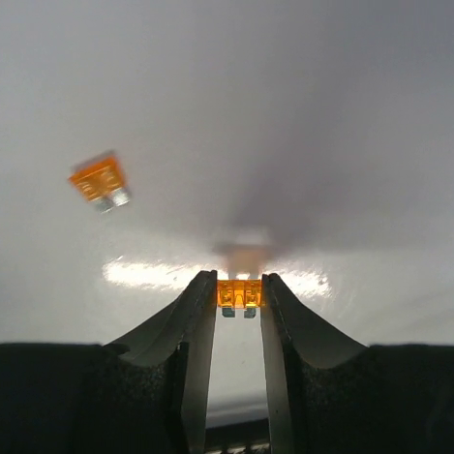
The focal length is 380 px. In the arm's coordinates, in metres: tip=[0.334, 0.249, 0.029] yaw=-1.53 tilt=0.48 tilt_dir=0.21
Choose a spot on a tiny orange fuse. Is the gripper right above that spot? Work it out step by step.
Tiny orange fuse: at (100, 183)
Spot straight below the gripper: (232, 276)
Gap right in the picture ~ -0.051 m
Gap up in the picture ~ 0.036 m
Picture right, in the arm's axes = (cos(yaw), sin(yaw)) = (cos(-1.53), sin(-1.53)) = (0.041, -0.999)
Picture up, in the arm's axes = (-sin(yaw), cos(yaw)) = (0.999, 0.041)
Move = gap right * picture right + gap up * picture up = -0.051 * (0.041, -0.999) + 0.036 * (0.999, 0.041) = (0.034, 0.052) m
New position = tip + move = (0.334, 0.249) + (0.034, 0.052) = (0.368, 0.301) m
Length of the move = sqrt(0.034**2 + 0.052**2) = 0.062 m
Lined up (within 0.02 m)? 0.062 >= 0.02, so no
